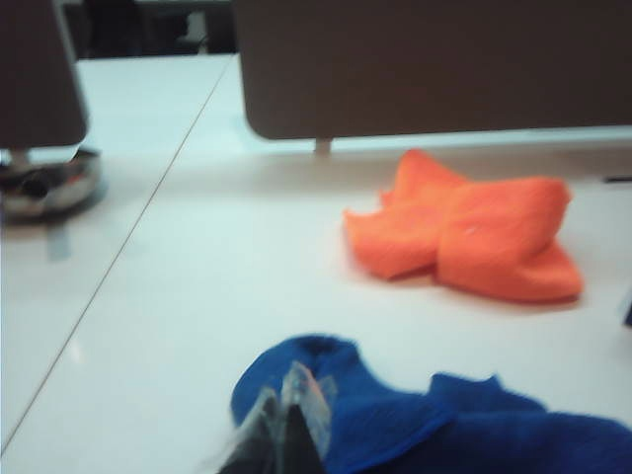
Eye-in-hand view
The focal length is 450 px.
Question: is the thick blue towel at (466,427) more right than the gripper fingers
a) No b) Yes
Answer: b

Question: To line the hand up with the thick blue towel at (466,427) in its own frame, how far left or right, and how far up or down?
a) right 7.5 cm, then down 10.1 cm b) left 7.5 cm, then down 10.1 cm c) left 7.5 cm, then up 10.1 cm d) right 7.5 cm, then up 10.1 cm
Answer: a

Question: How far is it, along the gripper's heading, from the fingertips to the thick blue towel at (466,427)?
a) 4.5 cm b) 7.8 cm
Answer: b

